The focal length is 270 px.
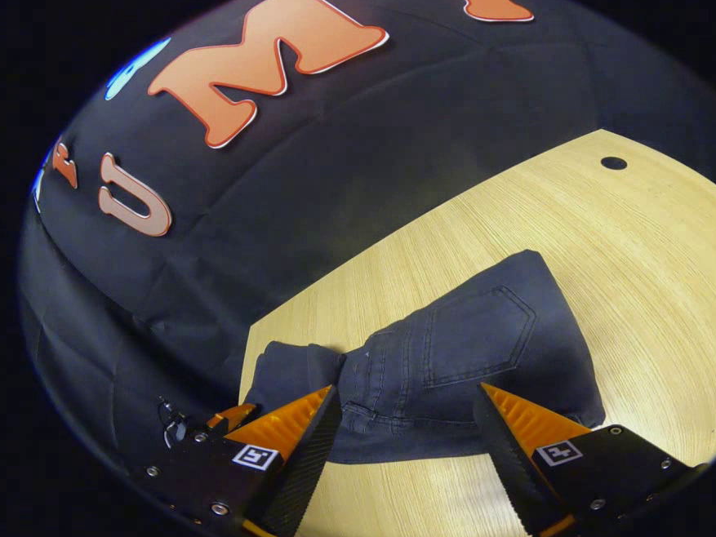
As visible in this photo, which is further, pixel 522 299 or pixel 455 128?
pixel 455 128

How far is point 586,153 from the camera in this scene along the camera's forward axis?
0.331m

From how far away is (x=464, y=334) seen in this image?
0.749 ft

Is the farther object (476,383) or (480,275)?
(480,275)

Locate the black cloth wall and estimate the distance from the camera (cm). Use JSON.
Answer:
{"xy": [333, 179], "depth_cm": 45.1}

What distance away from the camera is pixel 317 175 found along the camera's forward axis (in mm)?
444

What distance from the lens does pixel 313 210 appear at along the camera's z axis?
0.505m

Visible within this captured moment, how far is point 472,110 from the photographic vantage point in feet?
1.148

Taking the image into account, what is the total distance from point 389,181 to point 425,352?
354 mm

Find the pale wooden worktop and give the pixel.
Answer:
[651,309]

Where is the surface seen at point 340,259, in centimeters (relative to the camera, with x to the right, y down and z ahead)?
(-4.1, -2.5, 61.5)

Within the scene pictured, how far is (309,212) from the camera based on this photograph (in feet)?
1.663

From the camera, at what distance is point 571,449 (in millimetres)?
45

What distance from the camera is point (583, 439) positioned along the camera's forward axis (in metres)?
0.047

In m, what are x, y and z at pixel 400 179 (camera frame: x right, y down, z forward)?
(0.074, -0.190, 0.457)

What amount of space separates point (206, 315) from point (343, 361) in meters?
0.661

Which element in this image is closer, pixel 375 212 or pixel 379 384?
pixel 379 384

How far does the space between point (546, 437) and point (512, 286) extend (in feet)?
0.631

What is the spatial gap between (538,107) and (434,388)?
593mm
